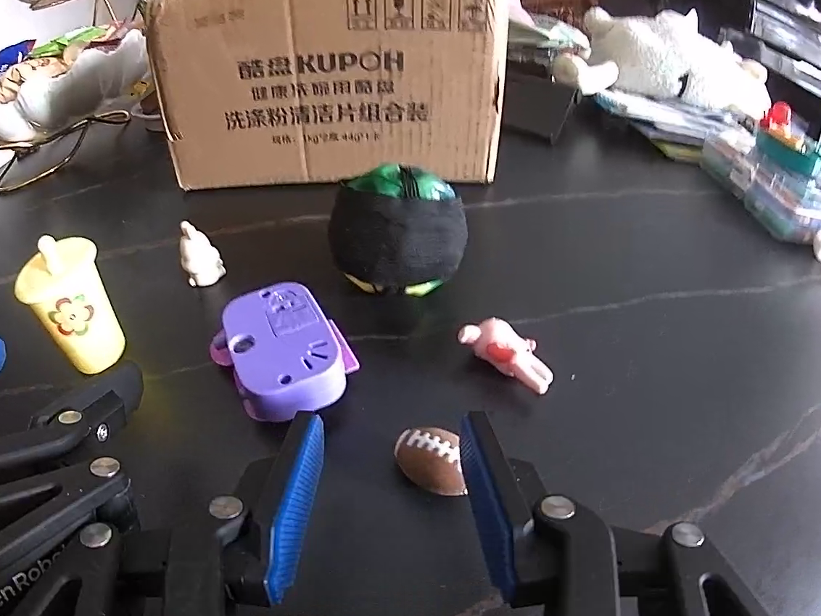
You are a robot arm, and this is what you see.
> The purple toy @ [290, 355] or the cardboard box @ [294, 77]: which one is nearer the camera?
the purple toy
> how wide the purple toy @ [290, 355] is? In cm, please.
approx. 4.2 centimetres
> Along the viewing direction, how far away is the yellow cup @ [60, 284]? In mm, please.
approx. 145 millimetres
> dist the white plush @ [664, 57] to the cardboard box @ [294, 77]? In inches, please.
approx. 16.4 inches
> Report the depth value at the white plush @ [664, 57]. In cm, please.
approx. 37.7 centimetres
